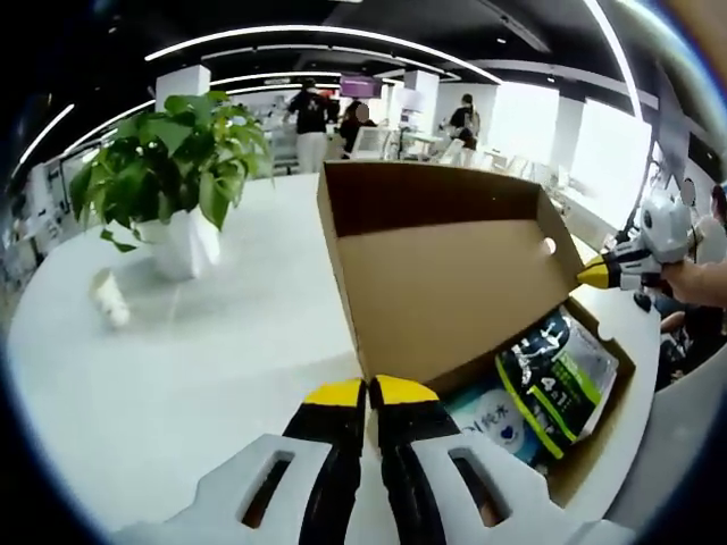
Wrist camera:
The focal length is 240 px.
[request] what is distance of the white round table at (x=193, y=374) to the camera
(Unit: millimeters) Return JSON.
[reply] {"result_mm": 205}
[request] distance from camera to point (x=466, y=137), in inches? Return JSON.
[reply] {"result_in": 113.7}
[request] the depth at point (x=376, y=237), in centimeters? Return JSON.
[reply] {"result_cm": 18.7}
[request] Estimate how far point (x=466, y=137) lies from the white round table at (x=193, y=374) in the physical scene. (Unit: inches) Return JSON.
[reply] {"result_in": 146.6}
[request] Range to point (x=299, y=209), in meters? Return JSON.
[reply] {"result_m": 0.577}
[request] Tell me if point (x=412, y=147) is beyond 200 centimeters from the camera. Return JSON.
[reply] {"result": true}
